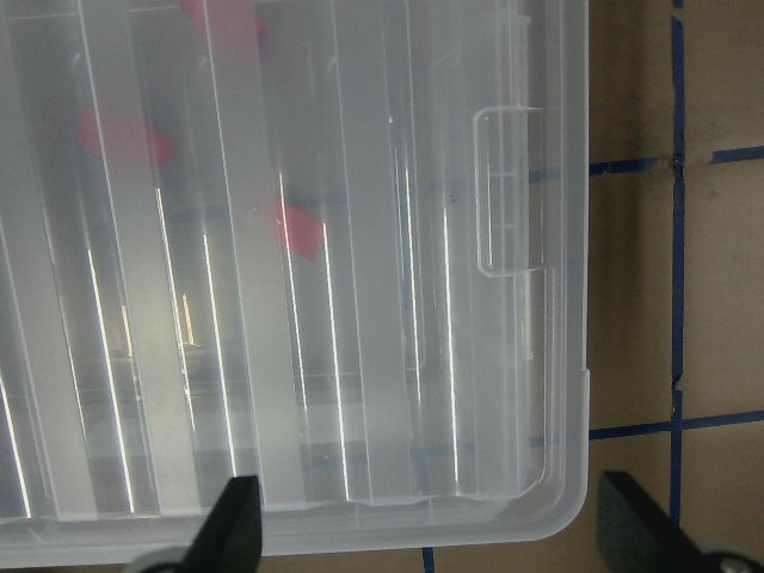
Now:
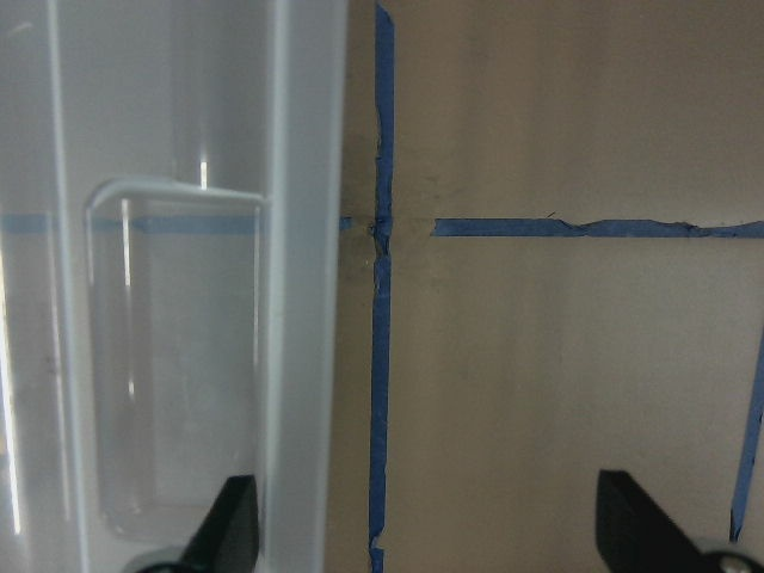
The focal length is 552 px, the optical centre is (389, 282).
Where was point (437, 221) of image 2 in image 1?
[714, 153]
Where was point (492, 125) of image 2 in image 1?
[749, 84]
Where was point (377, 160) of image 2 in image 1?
[674, 116]
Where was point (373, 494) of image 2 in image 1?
[674, 351]
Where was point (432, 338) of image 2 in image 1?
[713, 235]
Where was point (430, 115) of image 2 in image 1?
[708, 82]
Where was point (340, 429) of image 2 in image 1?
[652, 305]
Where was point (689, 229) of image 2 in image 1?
out of view
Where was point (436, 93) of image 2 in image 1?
[711, 67]
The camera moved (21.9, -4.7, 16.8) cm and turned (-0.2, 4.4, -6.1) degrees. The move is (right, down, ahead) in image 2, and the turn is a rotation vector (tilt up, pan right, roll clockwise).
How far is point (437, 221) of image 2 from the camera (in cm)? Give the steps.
Same point in image 1: (714, 153)
Lens distortion: small
Without the rotation = (714, 153) rotated by (0.2, -4.4, 6.1) degrees = (671, 188)
Shift in x = 671 - 437 = 234 px
Pixels from centre = 671 - 389 = 282 px
Depth = (focal length * move right - pixels from centre * move ahead) / shift = (552 * 21.9 - 282 * 16.8) / 234 = (12088.8 - 4737.6) / 234 = 7351.2 / 234 = 31.4 cm
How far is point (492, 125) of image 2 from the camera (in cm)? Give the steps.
Same point in image 1: (749, 84)
Lens distortion: small
Without the rotation = (749, 84) rotated by (0.2, -4.4, 6.1) degrees = (710, 126)
Shift in x = 710 - 492 = 218 px
Pixels from centre = 710 - 389 = 321 px
Depth = (focal length * move right - pixels from centre * move ahead) / shift = (552 * 21.9 - 321 * 16.8) / 218 = (12088.8 - 5392.8) / 218 = 6696 / 218 = 30.7 cm
